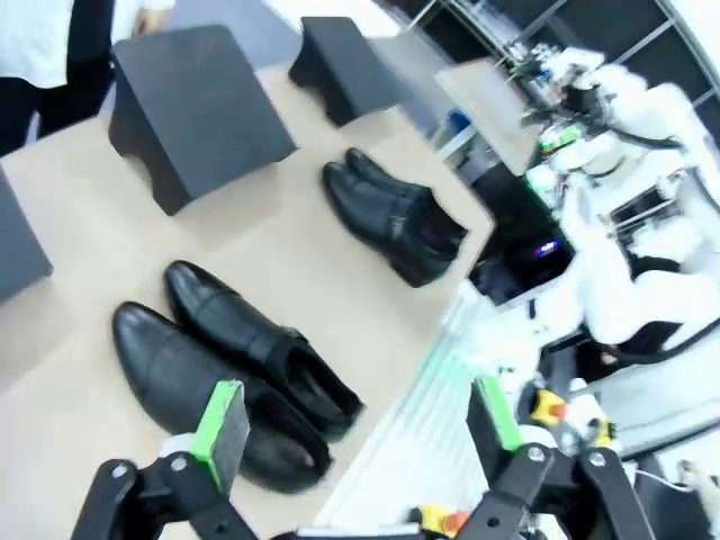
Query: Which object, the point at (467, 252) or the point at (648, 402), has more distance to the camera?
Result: In this photo, of the point at (467, 252) and the point at (648, 402), the more distant one is the point at (648, 402).
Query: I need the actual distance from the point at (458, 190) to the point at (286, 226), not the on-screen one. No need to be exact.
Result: The Euclidean distance from the point at (458, 190) to the point at (286, 226) measures 0.55 m.
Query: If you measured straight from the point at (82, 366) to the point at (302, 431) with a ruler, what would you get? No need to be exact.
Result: The point at (302, 431) lies at a distance from the point at (82, 366) of about 0.23 m.
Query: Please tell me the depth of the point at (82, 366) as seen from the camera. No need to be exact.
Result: The point at (82, 366) has a depth from the camera of 0.34 m.
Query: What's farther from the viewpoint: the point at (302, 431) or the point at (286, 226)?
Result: Between the point at (302, 431) and the point at (286, 226), the greater distance from the camera belongs to the point at (286, 226).
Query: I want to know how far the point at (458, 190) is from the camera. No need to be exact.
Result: In this image, the depth of the point at (458, 190) is roughly 0.98 m.
